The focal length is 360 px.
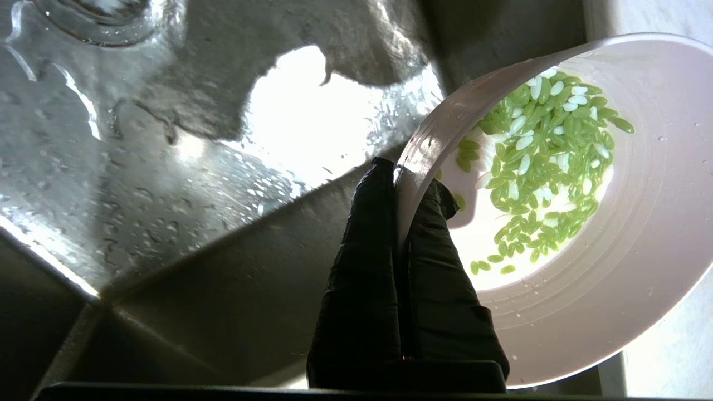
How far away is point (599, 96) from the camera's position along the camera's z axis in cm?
13.6

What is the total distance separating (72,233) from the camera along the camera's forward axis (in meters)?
0.387

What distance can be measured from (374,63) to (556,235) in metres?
0.258

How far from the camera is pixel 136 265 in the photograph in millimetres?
423

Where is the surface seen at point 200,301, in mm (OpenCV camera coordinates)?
(-192, 118, 450)

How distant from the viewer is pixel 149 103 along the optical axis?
0.340m

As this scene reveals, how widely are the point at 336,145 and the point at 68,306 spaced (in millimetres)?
348

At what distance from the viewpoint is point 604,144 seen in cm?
14.8

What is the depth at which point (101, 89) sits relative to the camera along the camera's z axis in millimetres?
326

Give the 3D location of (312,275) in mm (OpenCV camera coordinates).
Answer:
(-55, 87, 459)

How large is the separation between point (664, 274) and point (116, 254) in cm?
47.8

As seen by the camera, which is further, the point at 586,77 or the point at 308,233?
the point at 308,233

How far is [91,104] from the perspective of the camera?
1.083 ft

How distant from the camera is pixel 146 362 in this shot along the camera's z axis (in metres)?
0.420

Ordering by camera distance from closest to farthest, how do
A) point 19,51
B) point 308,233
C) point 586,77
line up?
point 586,77 → point 19,51 → point 308,233

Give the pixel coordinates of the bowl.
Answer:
(613, 289)

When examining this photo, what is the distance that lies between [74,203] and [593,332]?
1.475 feet
